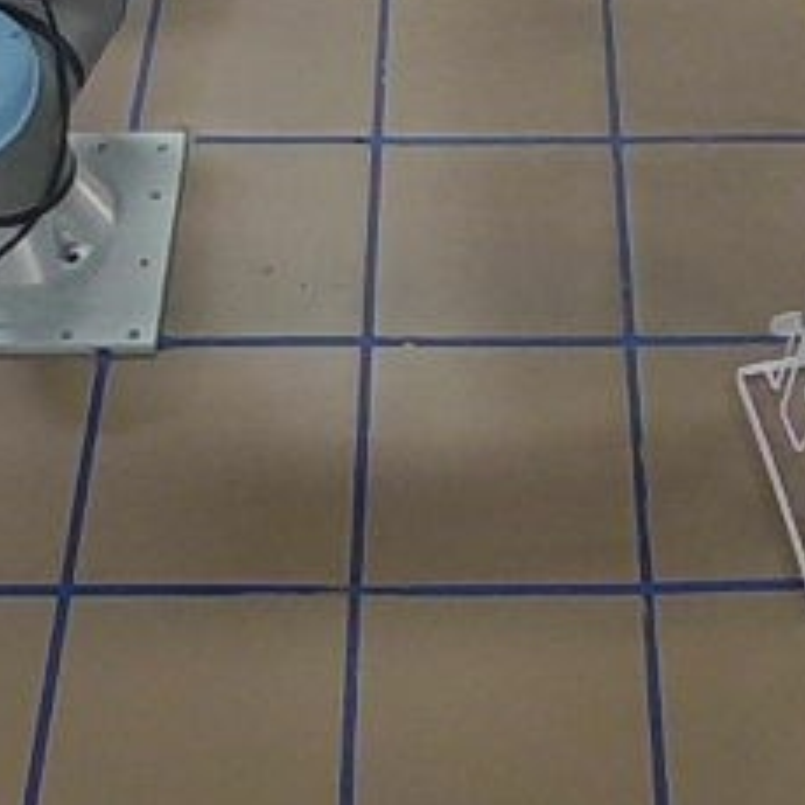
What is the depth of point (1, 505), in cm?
110.1
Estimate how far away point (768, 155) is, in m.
1.291
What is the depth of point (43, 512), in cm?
109.9
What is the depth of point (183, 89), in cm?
133.6
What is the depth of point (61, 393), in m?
1.157
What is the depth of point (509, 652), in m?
1.036
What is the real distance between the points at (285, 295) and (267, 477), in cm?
19.1
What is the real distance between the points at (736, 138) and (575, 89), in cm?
17.4
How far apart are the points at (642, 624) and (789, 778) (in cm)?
16.2
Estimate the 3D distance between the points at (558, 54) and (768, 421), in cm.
47.7
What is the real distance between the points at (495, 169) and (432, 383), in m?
0.252
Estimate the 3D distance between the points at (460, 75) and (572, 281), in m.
0.282
